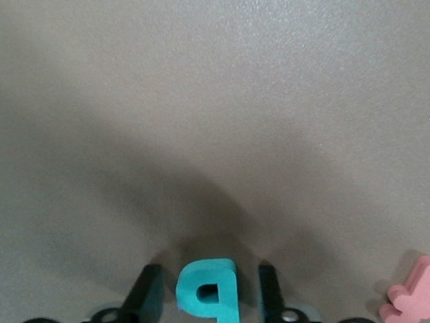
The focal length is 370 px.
Estimate, in the real 3D scene, the distance from the teal letter near column 208, row 293 to pixel column 11, row 73. Report lengths in centimeters.
Answer:
Around 11.5 centimetres.
how far away is pixel column 96, row 46 from pixel column 43, row 191
Report lengths in centimeters.
Answer:
Around 6.2 centimetres.
Is the teal letter near column 208, row 293 less than 10 centimetres out from the lens? True or false?
Answer:
False.
Give the depth of pixel column 54, row 281 relative to the camera. Report lengths in centimeters.
Answer:
Around 16.1 centimetres.
In this picture, how far from the camera is pixel column 141, row 120 (centimeters)?
Answer:
Around 14.2 centimetres.
If I'm looking through this camera, how far away is pixel column 233, row 54 (centimeters)?
Answer:
Around 13.4 centimetres.
is pixel column 311, row 303 closer than 30 centimetres to the camera
True or false?
Answer:
True.
Estimate the real-world distance between pixel column 141, row 120 and pixel column 54, row 281. Report lengths in centimeters.
Answer:
Around 8.0 centimetres.
